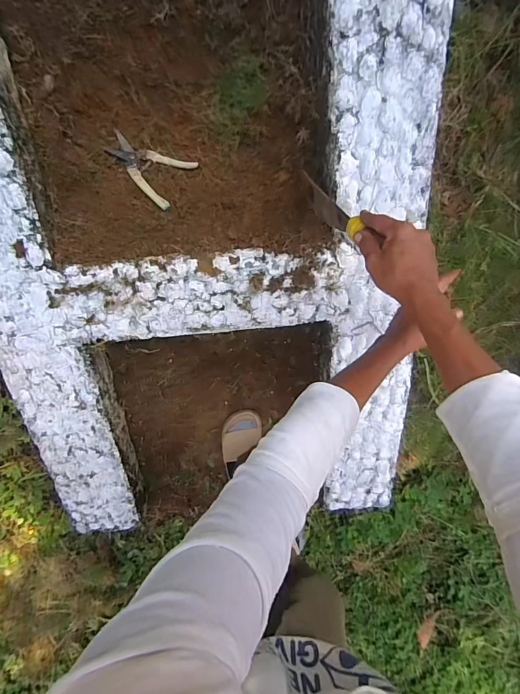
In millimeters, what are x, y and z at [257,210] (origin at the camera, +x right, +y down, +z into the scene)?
(-5, -243, 657)

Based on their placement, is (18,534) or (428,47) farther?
(18,534)

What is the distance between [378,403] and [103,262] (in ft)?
2.02

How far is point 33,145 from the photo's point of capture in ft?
2.02

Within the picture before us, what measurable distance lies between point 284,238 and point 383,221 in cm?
24.6

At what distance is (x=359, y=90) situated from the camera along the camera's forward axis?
0.54 meters

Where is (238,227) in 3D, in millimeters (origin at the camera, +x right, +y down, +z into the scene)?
(-38, -211, 653)

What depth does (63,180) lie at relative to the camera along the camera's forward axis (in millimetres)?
657

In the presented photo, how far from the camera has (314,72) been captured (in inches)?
23.60

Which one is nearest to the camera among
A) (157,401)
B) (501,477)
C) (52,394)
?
(501,477)

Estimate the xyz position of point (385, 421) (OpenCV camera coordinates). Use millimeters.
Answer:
(280, 165, 822)

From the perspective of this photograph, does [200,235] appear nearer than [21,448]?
Yes

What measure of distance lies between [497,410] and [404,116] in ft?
1.58

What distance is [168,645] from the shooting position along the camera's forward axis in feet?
0.59

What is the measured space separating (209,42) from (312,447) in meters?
0.69

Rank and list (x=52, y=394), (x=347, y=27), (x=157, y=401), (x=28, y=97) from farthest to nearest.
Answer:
(x=157, y=401) > (x=52, y=394) > (x=28, y=97) > (x=347, y=27)

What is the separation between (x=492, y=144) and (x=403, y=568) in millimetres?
1196

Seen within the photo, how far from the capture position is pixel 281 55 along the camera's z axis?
616 mm

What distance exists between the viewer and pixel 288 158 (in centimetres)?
66.5

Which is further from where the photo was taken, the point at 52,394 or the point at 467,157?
the point at 52,394

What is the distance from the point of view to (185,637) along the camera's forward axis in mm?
187

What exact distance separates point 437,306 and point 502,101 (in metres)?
0.55

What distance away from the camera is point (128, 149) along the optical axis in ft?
2.23
